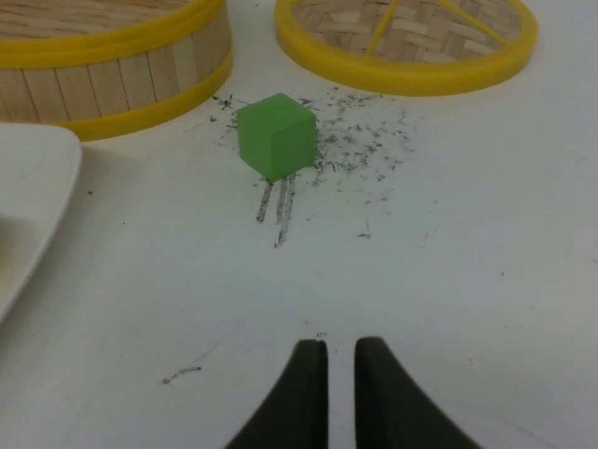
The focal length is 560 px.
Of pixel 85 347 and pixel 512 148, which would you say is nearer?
pixel 85 347

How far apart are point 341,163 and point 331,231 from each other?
2.45 inches

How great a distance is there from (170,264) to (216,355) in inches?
2.42

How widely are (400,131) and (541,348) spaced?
180 mm

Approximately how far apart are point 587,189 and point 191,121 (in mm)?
255

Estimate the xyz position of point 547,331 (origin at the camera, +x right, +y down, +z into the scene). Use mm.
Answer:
(114, 49, 256)

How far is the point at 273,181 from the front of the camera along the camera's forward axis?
1.105 ft

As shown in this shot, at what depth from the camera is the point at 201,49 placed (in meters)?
0.381

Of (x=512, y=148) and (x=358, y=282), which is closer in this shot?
(x=358, y=282)

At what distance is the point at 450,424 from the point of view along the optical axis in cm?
7.9

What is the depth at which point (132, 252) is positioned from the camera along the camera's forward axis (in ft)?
0.961

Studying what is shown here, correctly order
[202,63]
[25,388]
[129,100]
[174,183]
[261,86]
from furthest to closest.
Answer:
1. [261,86]
2. [202,63]
3. [129,100]
4. [174,183]
5. [25,388]

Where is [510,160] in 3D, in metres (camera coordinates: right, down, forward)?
(0.134, -0.040, 0.355)

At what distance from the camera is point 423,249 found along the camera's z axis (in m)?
0.295

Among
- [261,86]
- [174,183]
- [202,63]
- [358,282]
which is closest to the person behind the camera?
[358,282]

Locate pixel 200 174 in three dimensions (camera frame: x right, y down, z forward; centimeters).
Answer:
(-5.9, -3.0, 34.2)

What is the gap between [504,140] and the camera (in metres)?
0.373

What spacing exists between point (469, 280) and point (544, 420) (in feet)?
0.251

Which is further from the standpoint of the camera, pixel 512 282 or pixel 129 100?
pixel 129 100

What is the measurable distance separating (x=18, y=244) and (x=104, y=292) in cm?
5.3

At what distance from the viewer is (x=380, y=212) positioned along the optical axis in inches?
12.51

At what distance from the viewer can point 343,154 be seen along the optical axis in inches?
14.11

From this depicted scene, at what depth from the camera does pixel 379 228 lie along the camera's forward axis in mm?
308
